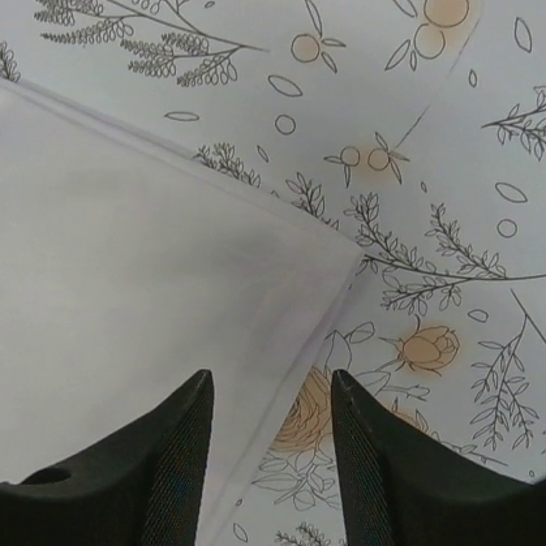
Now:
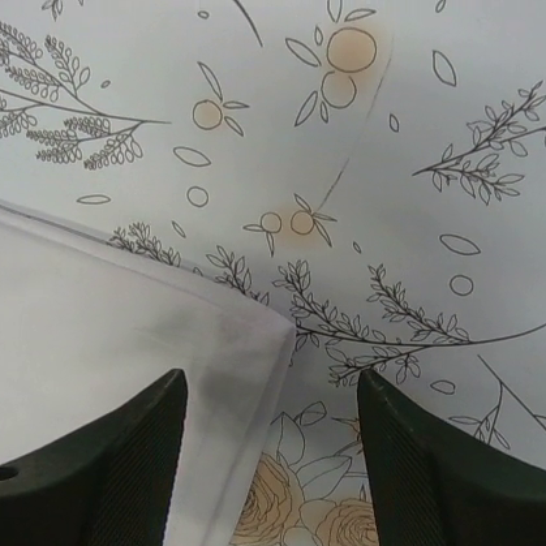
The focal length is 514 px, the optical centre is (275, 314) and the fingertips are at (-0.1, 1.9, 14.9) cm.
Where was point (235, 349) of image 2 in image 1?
[301, 269]
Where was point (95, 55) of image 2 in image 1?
out of view
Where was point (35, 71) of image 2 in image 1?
out of view
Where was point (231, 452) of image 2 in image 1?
[284, 367]
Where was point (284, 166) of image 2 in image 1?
[370, 105]
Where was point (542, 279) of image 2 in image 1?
out of view
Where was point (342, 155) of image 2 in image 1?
[423, 102]
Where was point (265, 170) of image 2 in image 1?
[352, 107]
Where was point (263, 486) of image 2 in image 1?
[308, 396]
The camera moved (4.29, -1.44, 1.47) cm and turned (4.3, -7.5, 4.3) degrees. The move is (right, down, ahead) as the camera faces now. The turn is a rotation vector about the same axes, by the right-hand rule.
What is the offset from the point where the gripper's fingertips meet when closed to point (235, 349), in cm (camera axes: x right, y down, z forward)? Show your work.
Match in image 1: (301, 269)
Lens distortion: small
With the camera's turn undone = (301, 269) rotated by (-4.3, 7.5, -4.3) degrees = (367, 303)
Shift in x = 367 - 235 = 132 px
Pixels from centre = 367 - 275 = 92 px
Depth = (focal length × move right - pixels from centre × move ahead) / shift = (514 × 4.29 - 92 × 1.47) / 132 = (2205.06 - 135.24) / 132 = 2069.82 / 132 = 15.7 cm
Right of the camera = (x - centre x) × depth / focal length = (235 - 275) × 15.7 / 514 = -1.2 cm
Down from the camera = (y - centre y) × depth / focal length = (349 - 314) × 15.7 / 514 = 1.1 cm
Offset = (right, down, depth) - fingertips = (-1.2, 1.1, 15.7) - (-0.1, 1.9, 14.9) = (-1.1, -0.8, 0.8) cm
Would the fingertips close on that exact spot? maybe
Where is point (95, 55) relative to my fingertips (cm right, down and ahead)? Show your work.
Match in image 1: out of view, so can't triangulate
Estimated depth ≈ 14.5 cm
Right of the camera = (x - centre x) × depth / focal length = (95 - 275) × 14.5 / 514 = -5.1 cm
Down from the camera = (y - centre y) × depth / focal length = (55 - 314) × 14.5 / 514 = -7.3 cm
Offset = (right, down, depth) - fingertips = (-5.1, -7.3, 14.5) - (-0.1, 1.9, 14.9) = (-5.0, -9.2, -0.4) cm
Would the fingertips close on that exact spot? no
